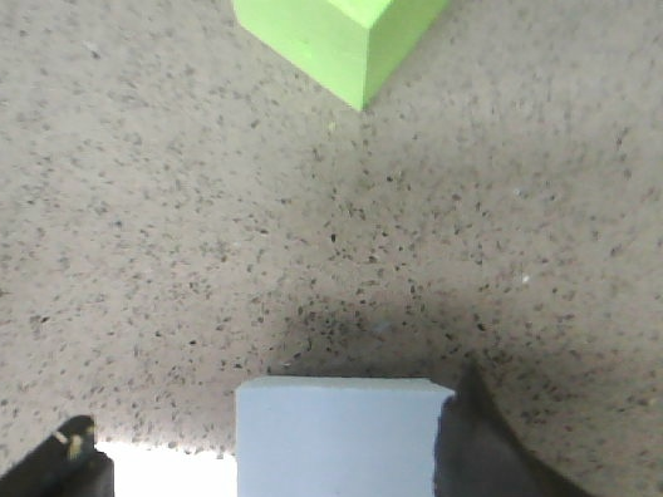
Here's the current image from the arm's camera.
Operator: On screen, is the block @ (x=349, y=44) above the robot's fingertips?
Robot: yes
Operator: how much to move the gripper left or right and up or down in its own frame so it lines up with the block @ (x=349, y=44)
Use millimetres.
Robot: 24 mm right; 73 mm up
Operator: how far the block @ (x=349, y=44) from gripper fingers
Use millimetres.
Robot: 131 mm
